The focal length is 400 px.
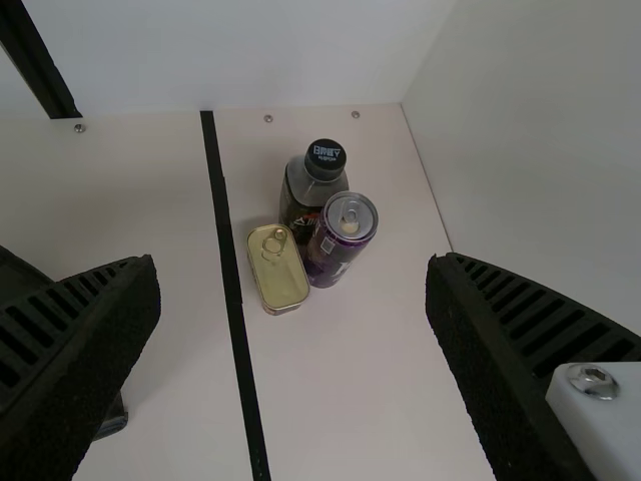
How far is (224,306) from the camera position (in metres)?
0.473

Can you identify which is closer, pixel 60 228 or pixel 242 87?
pixel 60 228

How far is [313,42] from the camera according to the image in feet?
1.665

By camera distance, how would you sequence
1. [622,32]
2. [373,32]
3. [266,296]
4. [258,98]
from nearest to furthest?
[622,32], [266,296], [373,32], [258,98]

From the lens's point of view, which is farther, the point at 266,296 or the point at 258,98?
the point at 258,98

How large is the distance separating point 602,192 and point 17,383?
1.356 ft

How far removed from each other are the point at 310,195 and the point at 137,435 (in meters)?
0.306

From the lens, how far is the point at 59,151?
1.674 feet

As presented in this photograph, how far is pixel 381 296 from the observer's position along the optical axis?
0.518m

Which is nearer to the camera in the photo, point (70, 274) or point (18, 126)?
point (70, 274)

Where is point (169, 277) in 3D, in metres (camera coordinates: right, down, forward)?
(-0.183, 0.045, 0.474)

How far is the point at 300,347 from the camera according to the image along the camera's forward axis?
472 mm

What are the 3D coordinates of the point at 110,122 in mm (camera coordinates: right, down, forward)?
(-291, -162, 541)

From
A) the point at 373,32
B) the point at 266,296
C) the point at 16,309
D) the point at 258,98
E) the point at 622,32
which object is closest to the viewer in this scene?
the point at 16,309

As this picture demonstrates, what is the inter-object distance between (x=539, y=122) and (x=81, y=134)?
0.561 m

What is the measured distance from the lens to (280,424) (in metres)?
0.434

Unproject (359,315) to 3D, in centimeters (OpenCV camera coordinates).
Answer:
(4.8, 9.6, 50.2)

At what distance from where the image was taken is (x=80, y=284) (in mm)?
88

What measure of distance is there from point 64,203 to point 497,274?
533mm

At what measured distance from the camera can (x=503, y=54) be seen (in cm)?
42.9

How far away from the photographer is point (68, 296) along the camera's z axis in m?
0.083

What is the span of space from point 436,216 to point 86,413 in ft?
1.837

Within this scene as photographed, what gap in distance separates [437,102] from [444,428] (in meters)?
0.432
